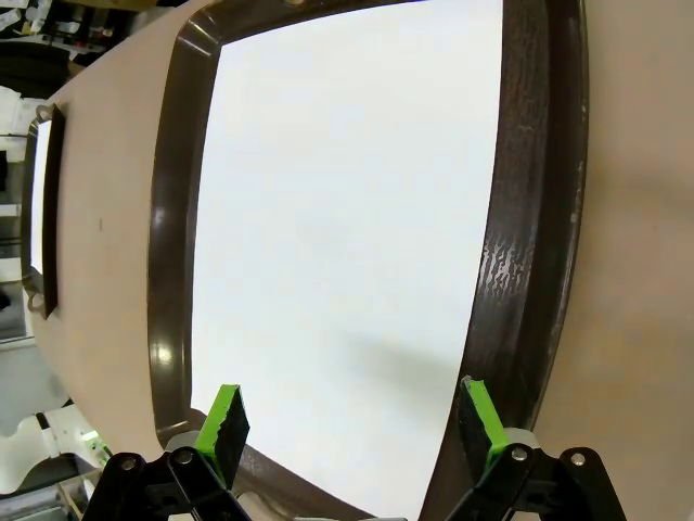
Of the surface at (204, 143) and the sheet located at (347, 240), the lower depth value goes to the sheet located at (347, 240).
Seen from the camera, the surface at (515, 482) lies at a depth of 7.7 centimeters.
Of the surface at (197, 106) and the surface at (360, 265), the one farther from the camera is the surface at (197, 106).
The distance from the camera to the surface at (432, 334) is 20.1 centimeters.
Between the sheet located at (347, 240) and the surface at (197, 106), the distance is 17.8 centimeters.
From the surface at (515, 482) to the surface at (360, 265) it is 15.9 centimeters.
